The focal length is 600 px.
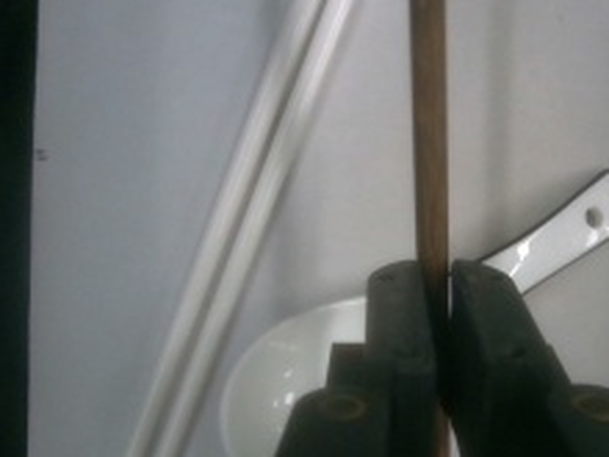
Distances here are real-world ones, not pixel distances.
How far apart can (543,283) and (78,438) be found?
5.36 inches

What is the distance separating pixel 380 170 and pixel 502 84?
4.4 centimetres

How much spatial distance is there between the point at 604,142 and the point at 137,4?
0.138 meters

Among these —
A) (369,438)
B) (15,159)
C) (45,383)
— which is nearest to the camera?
(369,438)

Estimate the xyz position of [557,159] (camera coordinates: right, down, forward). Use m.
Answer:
(0.075, -0.021, 0.172)

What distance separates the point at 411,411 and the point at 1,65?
0.570ft

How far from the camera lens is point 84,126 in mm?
166

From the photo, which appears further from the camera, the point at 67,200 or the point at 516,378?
the point at 67,200

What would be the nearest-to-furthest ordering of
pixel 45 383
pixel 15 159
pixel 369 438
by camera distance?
pixel 369 438
pixel 45 383
pixel 15 159

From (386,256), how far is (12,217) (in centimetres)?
10.8

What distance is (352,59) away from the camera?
17.1 cm

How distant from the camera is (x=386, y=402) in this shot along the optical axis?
6.8cm

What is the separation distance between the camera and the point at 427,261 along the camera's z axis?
0.304ft

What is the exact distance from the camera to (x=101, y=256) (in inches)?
6.51

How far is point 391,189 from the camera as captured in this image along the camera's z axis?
0.170 m

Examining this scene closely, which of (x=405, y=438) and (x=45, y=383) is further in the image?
(x=45, y=383)

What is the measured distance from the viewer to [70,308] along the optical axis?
0.164m

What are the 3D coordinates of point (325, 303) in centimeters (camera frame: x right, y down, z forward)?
(0.6, 2.1, 16.8)

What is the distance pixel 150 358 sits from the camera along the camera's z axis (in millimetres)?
165

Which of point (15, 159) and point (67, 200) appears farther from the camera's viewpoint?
point (15, 159)

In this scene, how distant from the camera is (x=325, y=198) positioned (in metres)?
0.169

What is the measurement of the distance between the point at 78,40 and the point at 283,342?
0.095m

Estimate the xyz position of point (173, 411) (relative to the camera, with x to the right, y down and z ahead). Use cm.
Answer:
(-3.5, 4.9, 16.4)
